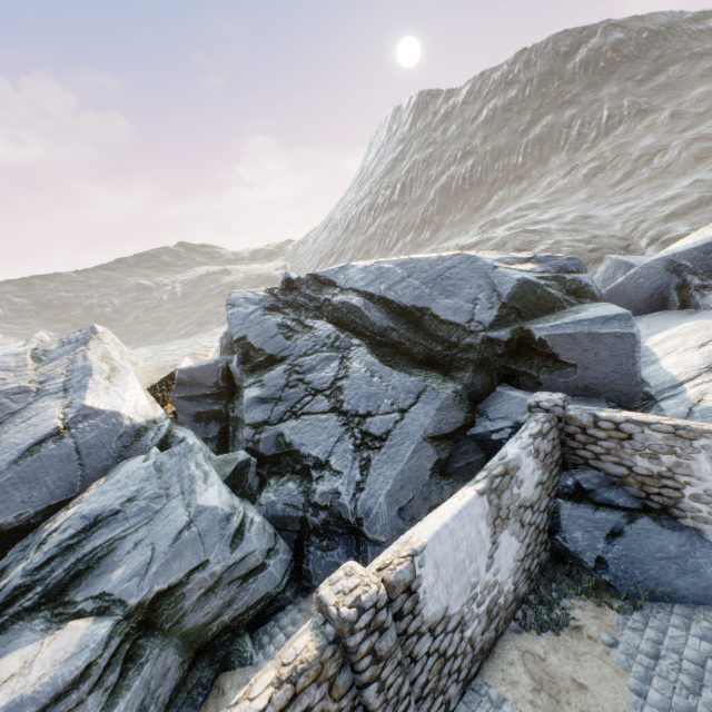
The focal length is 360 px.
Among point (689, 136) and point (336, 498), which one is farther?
point (689, 136)

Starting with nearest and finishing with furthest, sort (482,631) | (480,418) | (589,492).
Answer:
(482,631)
(589,492)
(480,418)

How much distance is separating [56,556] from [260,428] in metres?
4.97

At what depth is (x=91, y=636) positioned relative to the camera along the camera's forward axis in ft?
18.7

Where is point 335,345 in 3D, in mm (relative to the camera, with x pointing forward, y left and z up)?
(11602, 671, 344)

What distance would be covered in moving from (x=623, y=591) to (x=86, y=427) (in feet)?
45.0

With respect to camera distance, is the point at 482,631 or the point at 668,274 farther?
the point at 668,274

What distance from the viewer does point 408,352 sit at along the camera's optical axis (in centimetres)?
1155

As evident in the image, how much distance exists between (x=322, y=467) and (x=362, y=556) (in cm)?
214

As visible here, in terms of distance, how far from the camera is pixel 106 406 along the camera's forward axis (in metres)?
11.1

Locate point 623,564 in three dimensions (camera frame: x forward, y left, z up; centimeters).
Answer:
(686, -516, -402)

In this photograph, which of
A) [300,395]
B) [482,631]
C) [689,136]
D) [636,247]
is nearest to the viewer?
[482,631]

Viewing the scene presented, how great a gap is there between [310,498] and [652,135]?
67.8 meters

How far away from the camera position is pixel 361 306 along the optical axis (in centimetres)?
1245

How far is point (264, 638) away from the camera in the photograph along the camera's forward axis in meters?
7.56

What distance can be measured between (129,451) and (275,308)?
6938 mm

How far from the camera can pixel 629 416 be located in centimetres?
698

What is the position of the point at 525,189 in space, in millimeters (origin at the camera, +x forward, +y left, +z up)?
(61250, -29189, 28615)

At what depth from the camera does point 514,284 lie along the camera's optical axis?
11.3 meters

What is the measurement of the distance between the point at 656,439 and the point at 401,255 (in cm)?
6711

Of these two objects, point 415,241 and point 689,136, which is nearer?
point 689,136

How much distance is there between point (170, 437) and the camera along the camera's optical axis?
38.6 feet

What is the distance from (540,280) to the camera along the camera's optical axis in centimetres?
1208
